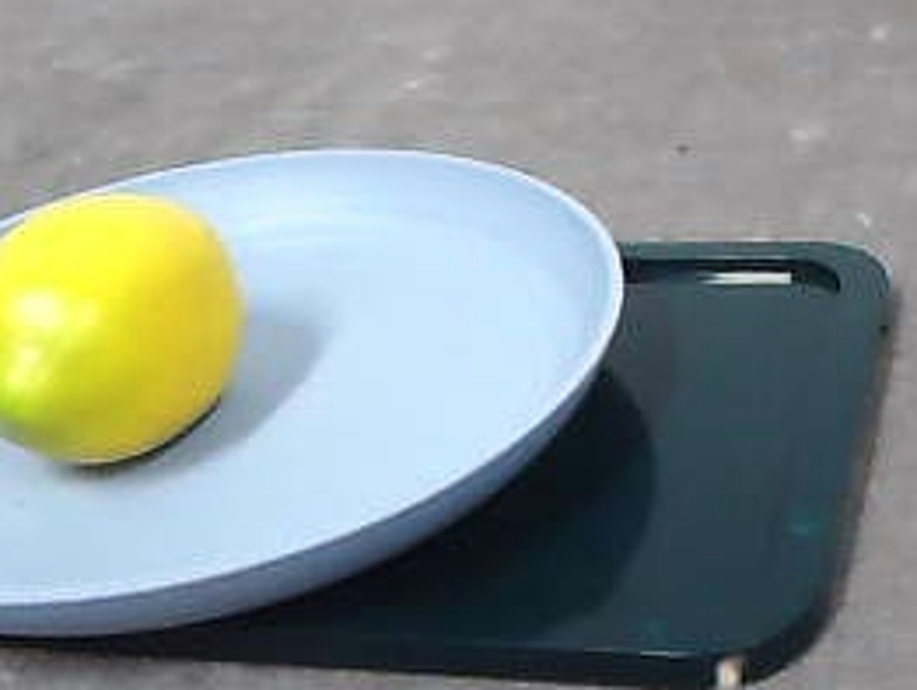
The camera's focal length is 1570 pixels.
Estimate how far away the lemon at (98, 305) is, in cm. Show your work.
Physical size ≈ 6.3 cm
Opposite edges: (98, 194), (98, 467)
Size in the image = 467 - 194 = 273 px
Depth = focal length · physical size / size in the image = 1570 · 6.3 / 273 = 36.2 cm
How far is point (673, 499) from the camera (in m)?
0.344
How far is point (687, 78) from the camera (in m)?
0.544
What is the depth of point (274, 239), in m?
0.435
